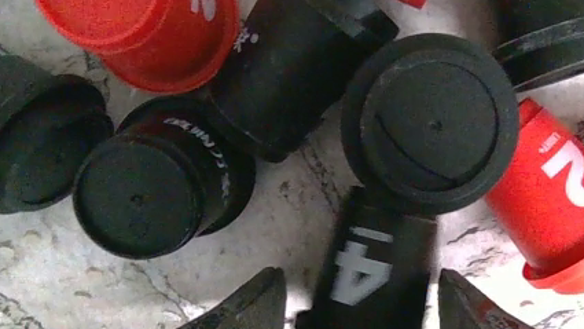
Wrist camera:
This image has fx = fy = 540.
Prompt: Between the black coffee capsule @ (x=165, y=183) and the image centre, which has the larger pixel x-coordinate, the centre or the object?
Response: The centre

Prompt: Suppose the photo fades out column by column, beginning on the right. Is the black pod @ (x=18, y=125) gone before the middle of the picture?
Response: No

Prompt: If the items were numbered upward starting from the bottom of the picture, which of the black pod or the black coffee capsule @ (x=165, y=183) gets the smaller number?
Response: The black coffee capsule

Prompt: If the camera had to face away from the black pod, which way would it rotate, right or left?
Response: Right

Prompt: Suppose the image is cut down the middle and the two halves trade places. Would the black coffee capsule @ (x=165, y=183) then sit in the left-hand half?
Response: No

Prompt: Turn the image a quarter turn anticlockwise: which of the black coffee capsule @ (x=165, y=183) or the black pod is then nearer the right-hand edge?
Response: The black coffee capsule

